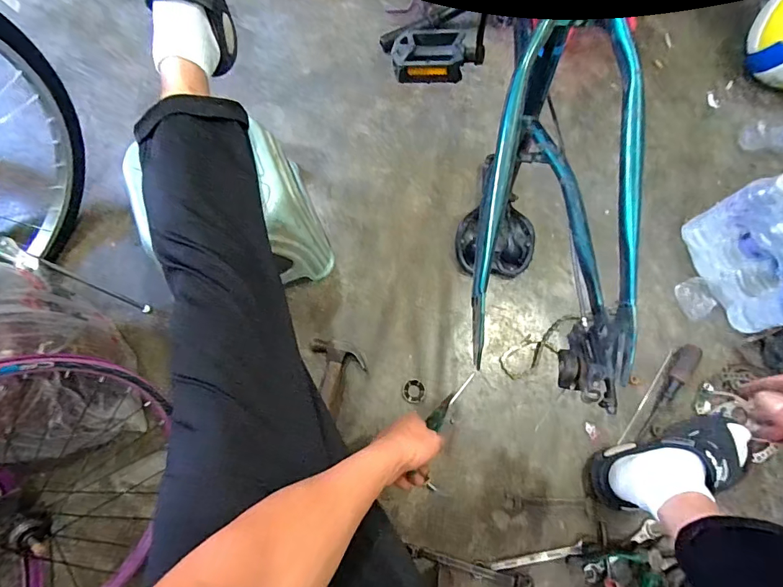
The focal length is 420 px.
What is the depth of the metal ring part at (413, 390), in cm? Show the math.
Edges: (413, 379), (413, 404)
Real size across the view: about 4.5 cm
Size in the image = 404 - 379 = 25 px
Distance = focal length * real size / size in the image = 420 * 4.5 / 25 = 75.6 cm
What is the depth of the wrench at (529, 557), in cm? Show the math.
Edges: (490, 569), (583, 547)
Real size across the view: about 15.8 cm
Size in the image = sqrt((583 - 490)^2 + (569 - 547)^2) = 96 px
Distance = focal length * real size / size in the image = 420 * 15.8 / 96 = 69.1 cm
